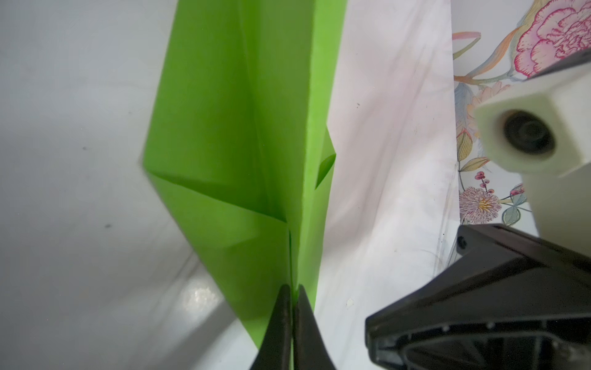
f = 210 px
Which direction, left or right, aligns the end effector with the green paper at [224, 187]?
Left.
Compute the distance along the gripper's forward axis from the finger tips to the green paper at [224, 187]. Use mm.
16 millimeters.
